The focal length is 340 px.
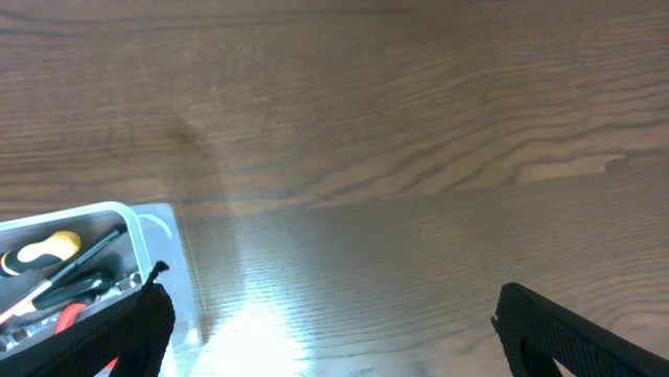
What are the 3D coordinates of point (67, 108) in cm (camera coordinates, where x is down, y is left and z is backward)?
(-8.0, 26.7, -34.0)

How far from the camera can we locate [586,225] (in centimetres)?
36.6

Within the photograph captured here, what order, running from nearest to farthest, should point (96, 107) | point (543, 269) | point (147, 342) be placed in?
1. point (147, 342)
2. point (96, 107)
3. point (543, 269)

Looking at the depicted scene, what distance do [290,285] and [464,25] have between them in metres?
0.326

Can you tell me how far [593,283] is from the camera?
36.9 cm

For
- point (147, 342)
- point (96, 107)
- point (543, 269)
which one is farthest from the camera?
point (543, 269)

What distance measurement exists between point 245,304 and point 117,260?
0.458 ft

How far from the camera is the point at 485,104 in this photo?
35.4 cm

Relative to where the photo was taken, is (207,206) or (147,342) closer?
(147,342)

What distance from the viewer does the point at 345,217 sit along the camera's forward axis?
356mm

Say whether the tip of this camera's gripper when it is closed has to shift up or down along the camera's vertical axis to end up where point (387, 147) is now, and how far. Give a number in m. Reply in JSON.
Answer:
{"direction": "up", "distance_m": 0.076}

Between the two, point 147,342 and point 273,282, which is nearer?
point 147,342

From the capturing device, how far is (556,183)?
0.362 meters

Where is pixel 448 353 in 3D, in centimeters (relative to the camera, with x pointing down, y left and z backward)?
(18.1, -12.8, -36.7)

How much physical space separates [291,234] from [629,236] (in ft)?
1.211

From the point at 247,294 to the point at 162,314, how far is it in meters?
0.280

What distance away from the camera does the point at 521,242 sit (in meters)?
0.364

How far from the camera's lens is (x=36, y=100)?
1.109ft

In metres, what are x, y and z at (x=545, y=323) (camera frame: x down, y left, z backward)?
(0.030, -0.048, -0.075)

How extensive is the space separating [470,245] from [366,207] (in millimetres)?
120

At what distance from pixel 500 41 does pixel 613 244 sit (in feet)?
0.829

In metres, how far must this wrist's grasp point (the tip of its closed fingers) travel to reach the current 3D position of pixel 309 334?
0.294

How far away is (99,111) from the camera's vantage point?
341mm

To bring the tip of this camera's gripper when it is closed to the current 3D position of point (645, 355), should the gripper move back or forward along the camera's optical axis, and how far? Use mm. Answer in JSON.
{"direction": "back", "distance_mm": 37}

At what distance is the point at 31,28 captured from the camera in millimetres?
334

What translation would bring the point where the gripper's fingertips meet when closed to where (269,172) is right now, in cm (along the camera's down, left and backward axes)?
(-5.0, 6.4, -25.6)
